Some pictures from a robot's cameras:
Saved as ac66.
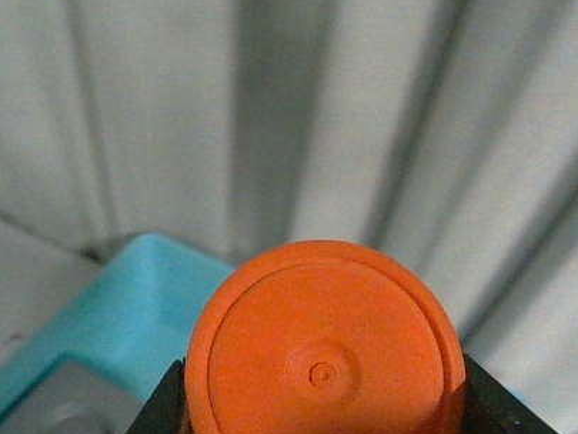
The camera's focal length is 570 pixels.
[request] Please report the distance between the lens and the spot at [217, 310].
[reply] 90mm
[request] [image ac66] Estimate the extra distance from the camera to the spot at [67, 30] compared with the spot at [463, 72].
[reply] 79mm
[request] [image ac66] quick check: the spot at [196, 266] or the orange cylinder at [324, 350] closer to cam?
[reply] the orange cylinder at [324, 350]
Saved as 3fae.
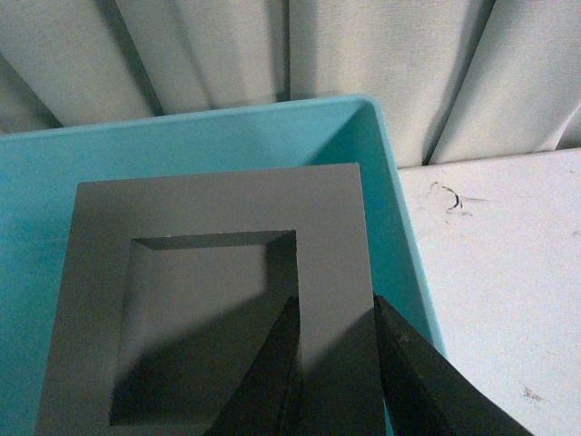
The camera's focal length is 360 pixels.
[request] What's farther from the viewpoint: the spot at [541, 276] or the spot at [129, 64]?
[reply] the spot at [541, 276]
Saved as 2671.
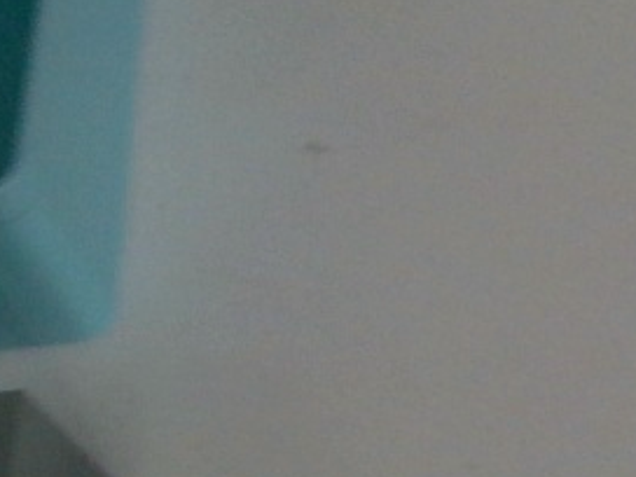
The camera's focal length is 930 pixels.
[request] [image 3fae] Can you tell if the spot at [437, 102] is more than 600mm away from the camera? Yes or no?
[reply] no
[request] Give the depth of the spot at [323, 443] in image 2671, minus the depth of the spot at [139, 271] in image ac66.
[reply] -134mm
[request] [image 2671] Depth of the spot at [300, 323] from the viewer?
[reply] 358mm
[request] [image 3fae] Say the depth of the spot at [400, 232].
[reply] 155mm
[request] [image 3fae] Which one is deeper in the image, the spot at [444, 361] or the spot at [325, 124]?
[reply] the spot at [325, 124]
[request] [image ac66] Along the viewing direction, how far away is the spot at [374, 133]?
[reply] 345mm
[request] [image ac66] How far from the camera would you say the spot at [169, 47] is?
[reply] 355mm
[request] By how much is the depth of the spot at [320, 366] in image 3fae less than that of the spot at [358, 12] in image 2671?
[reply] 362mm
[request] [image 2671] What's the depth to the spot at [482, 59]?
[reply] 422mm
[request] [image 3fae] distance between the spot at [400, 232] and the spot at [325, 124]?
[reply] 91mm
